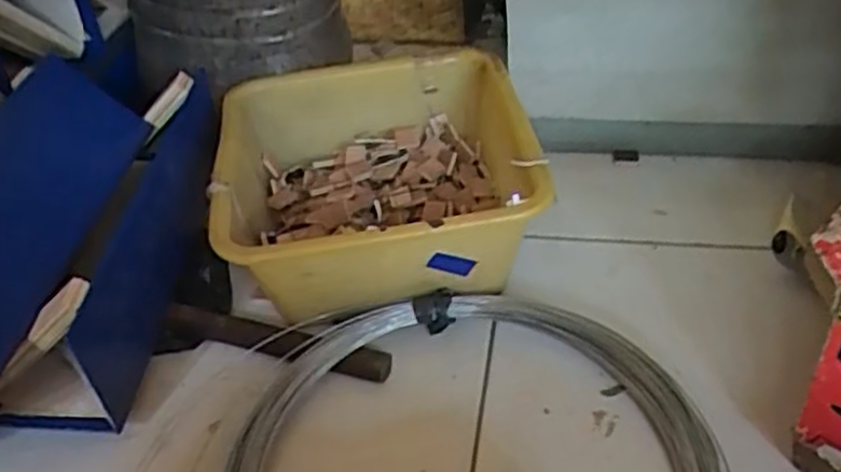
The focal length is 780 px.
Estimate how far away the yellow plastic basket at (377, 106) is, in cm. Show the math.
Edges: (209, 192), (556, 192)
Physical size: about 32.0 cm
Size in the image = 556 - 209 = 347 px
Distance = focal length * physical size / size in the image = 780 * 32.0 / 347 = 71.9 cm
